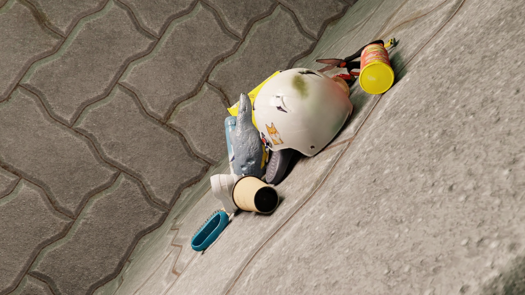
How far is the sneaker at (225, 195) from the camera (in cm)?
106.1
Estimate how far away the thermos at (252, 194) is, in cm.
89.6
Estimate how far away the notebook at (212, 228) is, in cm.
125.8
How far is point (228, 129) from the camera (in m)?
1.355
